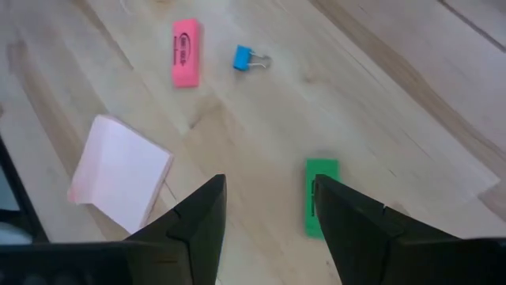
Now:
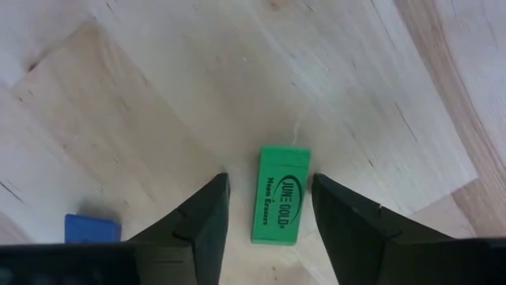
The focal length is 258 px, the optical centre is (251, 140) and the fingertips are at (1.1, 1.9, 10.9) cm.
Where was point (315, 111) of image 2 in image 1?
[341, 137]
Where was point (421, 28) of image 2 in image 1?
[407, 80]
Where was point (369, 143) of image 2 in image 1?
[387, 158]
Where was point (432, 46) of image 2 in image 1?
[418, 89]
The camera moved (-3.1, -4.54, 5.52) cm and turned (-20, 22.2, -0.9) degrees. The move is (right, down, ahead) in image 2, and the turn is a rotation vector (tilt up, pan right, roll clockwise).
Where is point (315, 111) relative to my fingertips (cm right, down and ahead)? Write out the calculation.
Same point in image 1: (341, 137)
Lens distortion: small
Without the rotation = (341, 137) rotated by (20, -22.2, 0.9) degrees = (240, 45)
Shift in x = 240 - 315 = -75 px
Pixels from centre = 240 - 251 = -11 px
Depth = (focal length * move right - pixels from centre * move ahead) / shift = (258 * (-3.1) - (-11) * 5.52) / (-75) = (-799.8 - (-60.72)) / (-75) = -739.08 / (-75) = 9.9 cm
Right of the camera = (x - centre x) * depth / focal length = (315 - 251) * 9.9 / 258 = 2.5 cm
Down from the camera = (y - centre y) * depth / focal length = (111 - 140) * 9.9 / 258 = -1.1 cm
Offset = (right, down, depth) - fingertips = (2.5, -1.1, 9.9) - (1.1, 1.9, 10.9) = (1.4, -3.0, -1.0) cm
Would the fingertips close on that exact spot? no
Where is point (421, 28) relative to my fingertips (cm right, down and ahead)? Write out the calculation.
Same point in image 1: (407, 80)
Lens distortion: small
Without the rotation = (407, 80) rotated by (20, -22.2, 0.9) degrees = (305, -9)
Shift in x = 305 - 421 = -116 px
Pixels from centre = 305 - 251 = 54 px
Depth = (focal length * move right - pixels from centre * move ahead) / shift = (258 * (-3.1) - 54 * 5.52) / (-116) = (-799.8 - 298.08) / (-116) = -1097.88 / (-116) = 9.5 cm
Right of the camera = (x - centre x) * depth / focal length = (421 - 251) * 9.5 / 258 = 6.3 cm
Down from the camera = (y - centre y) * depth / focal length = (28 - 140) * 9.5 / 258 = -4.1 cm
Offset = (right, down, depth) - fingertips = (6.3, -4.1, 9.5) - (1.1, 1.9, 10.9) = (5.2, -6.0, -1.4) cm
Would the fingertips close on that exact spot? no
